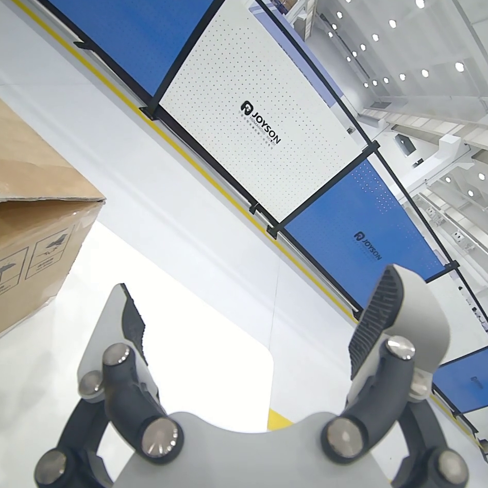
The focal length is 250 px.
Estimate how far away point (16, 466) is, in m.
0.189
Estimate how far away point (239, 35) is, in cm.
145.9
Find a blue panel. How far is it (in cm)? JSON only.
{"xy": [370, 232], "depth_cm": 234.9}
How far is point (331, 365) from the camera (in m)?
1.852
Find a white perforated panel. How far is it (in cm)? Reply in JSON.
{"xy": [262, 113], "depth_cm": 170.6}
